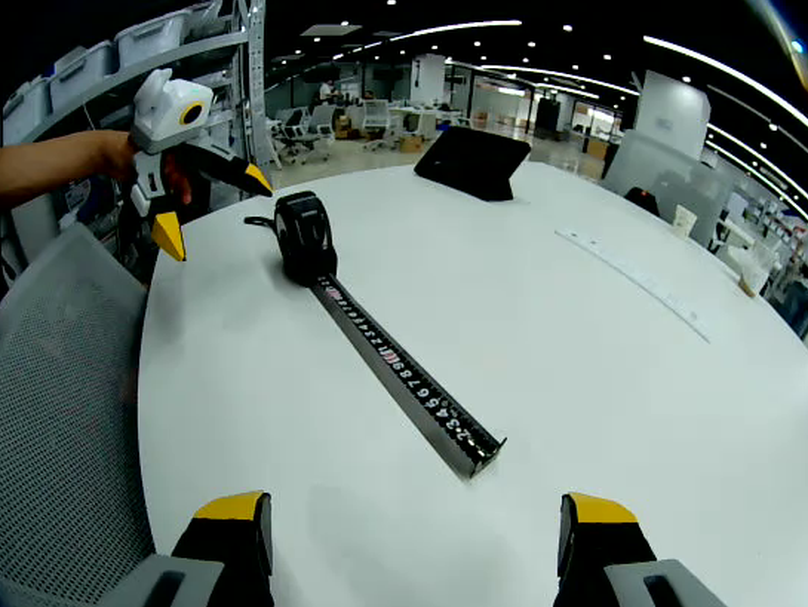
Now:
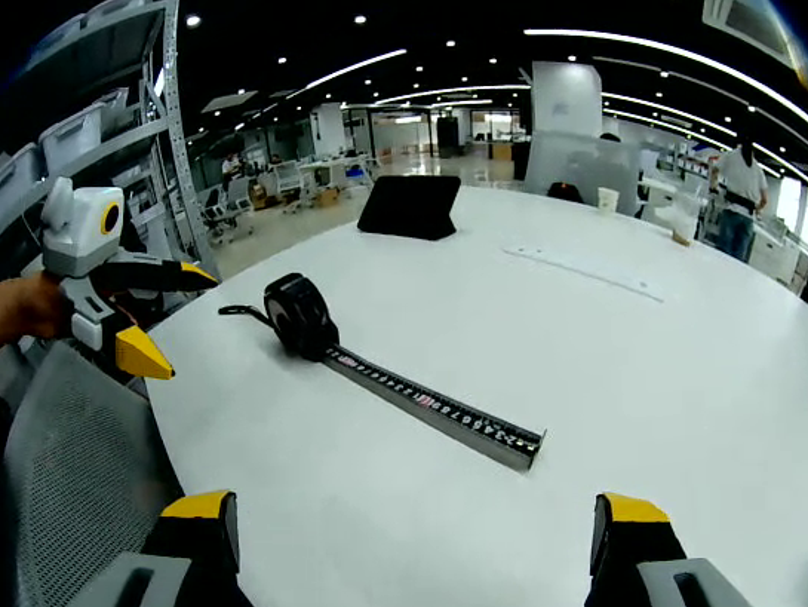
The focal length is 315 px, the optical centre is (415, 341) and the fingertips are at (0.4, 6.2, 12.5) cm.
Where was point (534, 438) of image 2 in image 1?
[490, 443]
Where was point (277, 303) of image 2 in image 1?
[281, 217]
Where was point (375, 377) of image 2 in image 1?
[352, 317]
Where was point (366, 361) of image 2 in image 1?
[352, 298]
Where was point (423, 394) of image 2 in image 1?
[391, 348]
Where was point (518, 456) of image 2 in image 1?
[462, 457]
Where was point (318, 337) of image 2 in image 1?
[312, 261]
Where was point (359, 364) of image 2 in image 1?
[343, 299]
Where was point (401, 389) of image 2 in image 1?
[371, 336]
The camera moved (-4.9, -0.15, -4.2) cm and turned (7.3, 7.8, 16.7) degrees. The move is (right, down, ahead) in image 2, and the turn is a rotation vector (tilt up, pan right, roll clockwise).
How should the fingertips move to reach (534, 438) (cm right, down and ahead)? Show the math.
Same point in image 1: (490, 443)
Lens distortion: too large to triangulate
Estimated depth ~ 21.4 cm
Right of the camera ~ 8.8 cm
Down from the camera ~ 7.2 cm
Offset = (right, down, depth) - fingertips = (8.8, 7.2, 21.4) - (0.4, 6.2, 12.5) = (8.4, 1.0, 8.9) cm
Between the fingers? no
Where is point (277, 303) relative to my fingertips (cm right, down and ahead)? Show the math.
Same point in image 1: (281, 217)
Lens distortion: too large to triangulate
Estimated depth ~ 31.3 cm
Right of the camera ~ -14.8 cm
Down from the camera ~ -4.1 cm
Offset = (right, down, depth) - fingertips = (-14.8, -4.1, 31.3) - (0.4, 6.2, 12.5) = (-15.2, -10.3, 18.8) cm
Between the fingers? no
